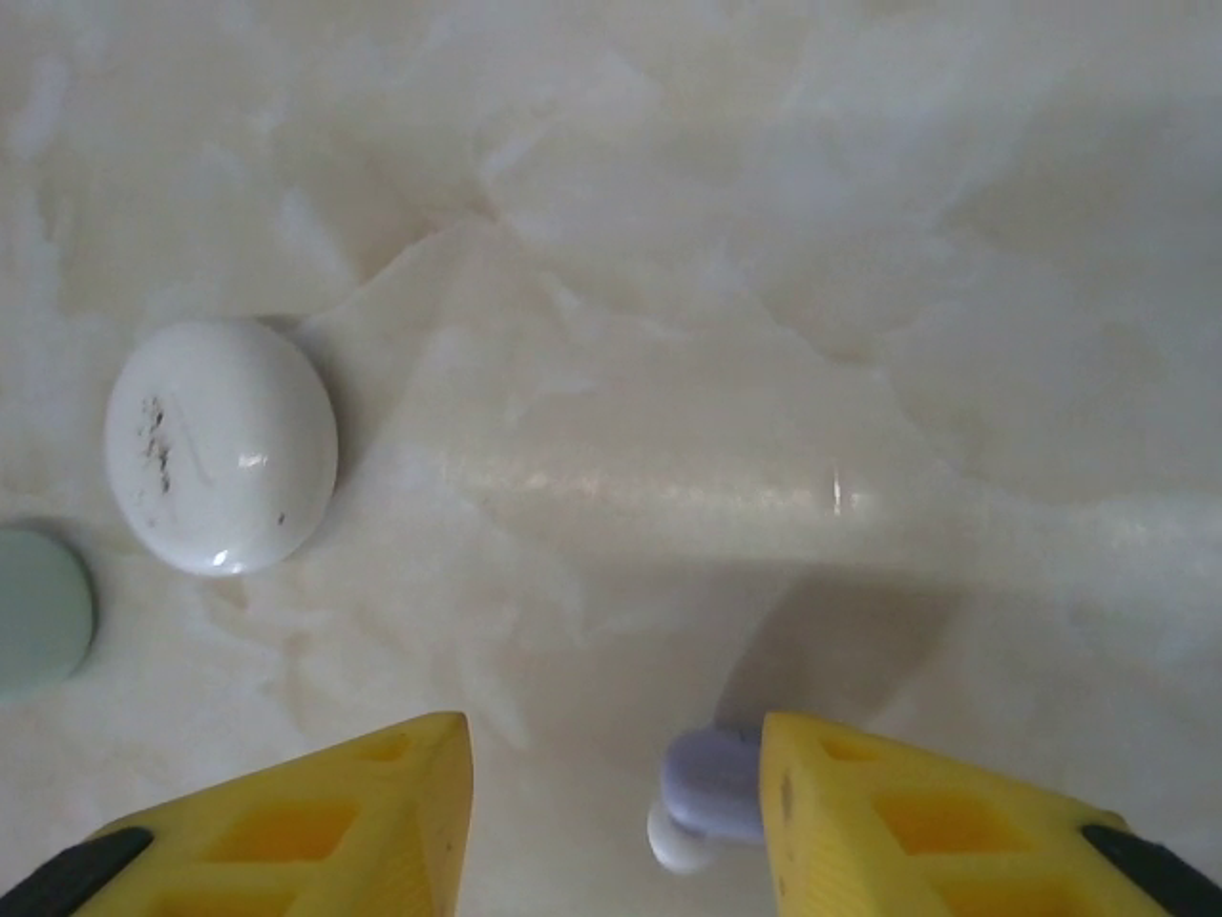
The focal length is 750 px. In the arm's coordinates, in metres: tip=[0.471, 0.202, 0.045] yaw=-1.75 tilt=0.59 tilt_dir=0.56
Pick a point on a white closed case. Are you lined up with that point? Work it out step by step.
White closed case: pixel (220, 444)
Where the gripper would land: (694, 678)
Error right in the picture ≈ -0.079 m
Error up in the picture ≈ 0.039 m
Picture right, in the arm's axes = (cos(yaw), sin(yaw)) = (cos(-1.75), sin(-1.75)) = (-0.178, -0.984)
Picture up, in the arm's axes = (-sin(yaw), cos(yaw)) = (0.984, -0.178)
Move = error right × picture right + error up × picture up = -0.079 × (-0.178, -0.984) + 0.039 × (0.984, -0.178) = (0.052, 0.071) m
New position = tip + move = (0.471, 0.202) + (0.052, 0.071) = (0.523, 0.273) m
Distance to move = √(0.052² + 0.071²) = 0.088 m
Lined up (within 0.02 m)? 0.088 ≥ 0.02, so no
